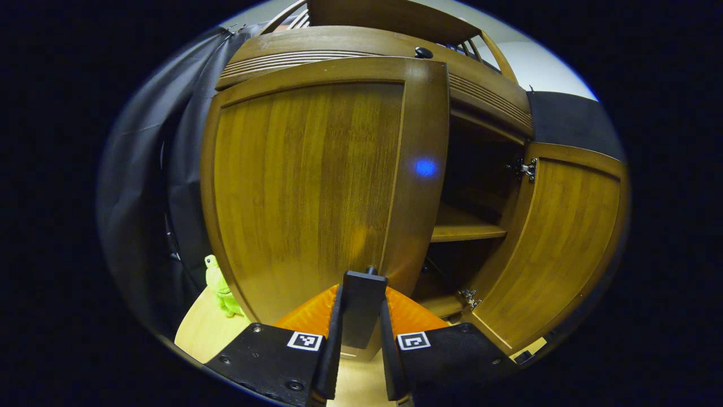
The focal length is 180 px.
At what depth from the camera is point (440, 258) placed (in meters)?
0.53

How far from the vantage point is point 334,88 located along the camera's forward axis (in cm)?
10.9

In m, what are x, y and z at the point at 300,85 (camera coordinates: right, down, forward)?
(-0.047, -0.106, 0.106)

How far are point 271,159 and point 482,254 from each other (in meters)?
0.47

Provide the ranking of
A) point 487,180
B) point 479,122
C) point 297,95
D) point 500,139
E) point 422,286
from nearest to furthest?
point 297,95 < point 479,122 < point 500,139 < point 487,180 < point 422,286

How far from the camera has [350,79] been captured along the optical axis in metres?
0.10

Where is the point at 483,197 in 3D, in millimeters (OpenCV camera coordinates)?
(290, -20, 356)

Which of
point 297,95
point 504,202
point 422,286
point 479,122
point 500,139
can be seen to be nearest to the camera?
point 297,95

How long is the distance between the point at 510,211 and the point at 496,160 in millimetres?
130

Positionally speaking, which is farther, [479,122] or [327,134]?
[479,122]

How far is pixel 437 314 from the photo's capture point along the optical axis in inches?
13.56

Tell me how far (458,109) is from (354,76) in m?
0.17

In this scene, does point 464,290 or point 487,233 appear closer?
point 487,233

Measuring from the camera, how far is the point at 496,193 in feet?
1.03

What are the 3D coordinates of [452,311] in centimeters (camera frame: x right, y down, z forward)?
(23.7, 31.3, 34.6)

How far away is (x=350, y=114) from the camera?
0.387 feet

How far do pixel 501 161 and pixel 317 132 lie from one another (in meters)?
0.38

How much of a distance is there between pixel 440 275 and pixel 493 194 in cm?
33.9

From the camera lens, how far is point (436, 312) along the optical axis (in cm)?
34.8

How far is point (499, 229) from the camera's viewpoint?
0.941ft

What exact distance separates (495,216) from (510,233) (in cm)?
6.2

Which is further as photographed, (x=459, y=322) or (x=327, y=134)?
(x=459, y=322)

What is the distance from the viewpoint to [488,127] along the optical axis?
204 mm
